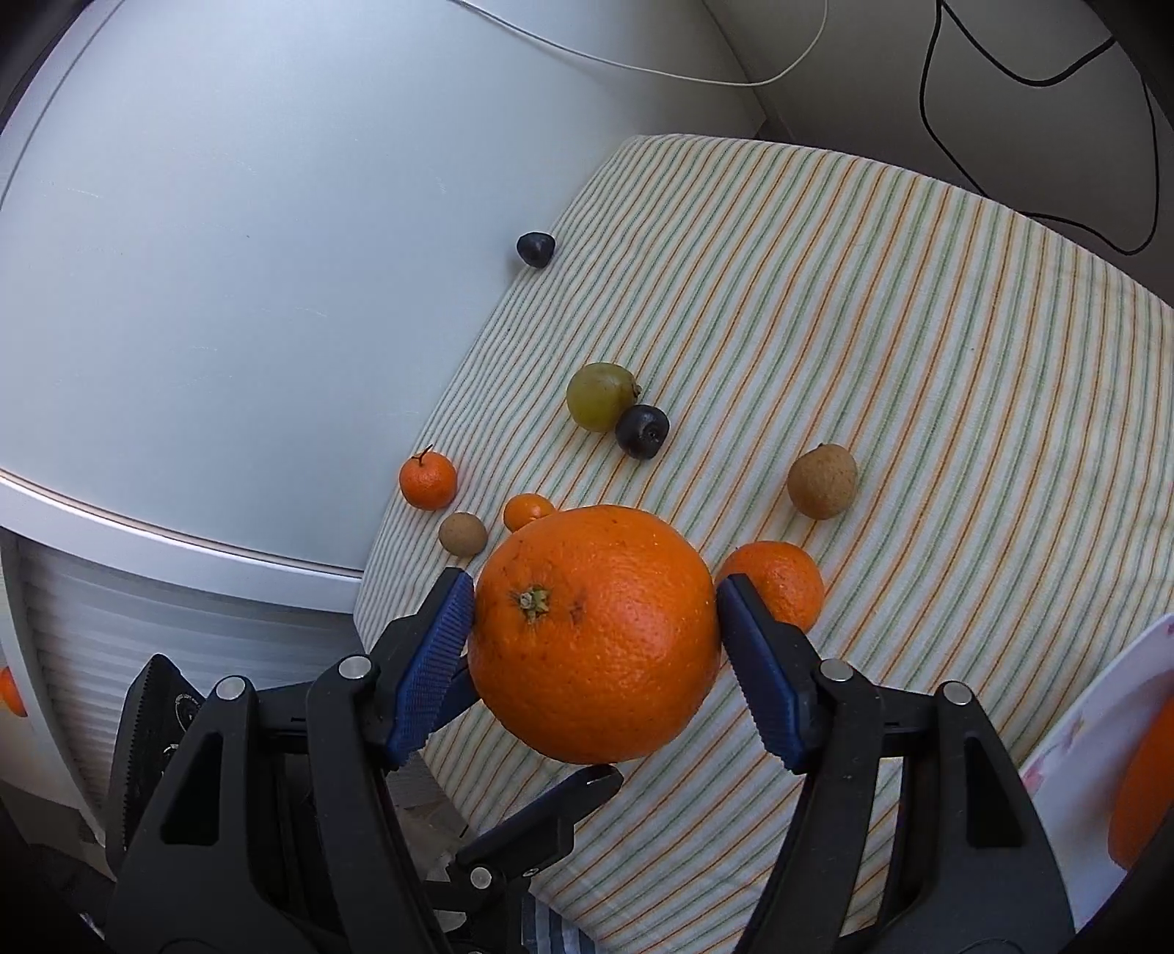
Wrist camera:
- With a depth crop keeping only points closer than some threshold, which of the large orange at (593, 643) or the dark berry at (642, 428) could be kept while the other is removed?
- The large orange.
- With y pointing up, when moving the mouse from the dark berry to the large orange at (593, 643), is the vertical offset positive or negative?
- Negative.
- If the dark berry started tipping sideways toward the brown kiwi-like fruit at (821, 481), which side of the dark berry, right or left as the camera sees it, would need a brace?
- Right.
- If the brown kiwi-like fruit at (821, 481) were slid sideways to the farther side edge of the photo, which edge would it reach, right or left?
- Left.
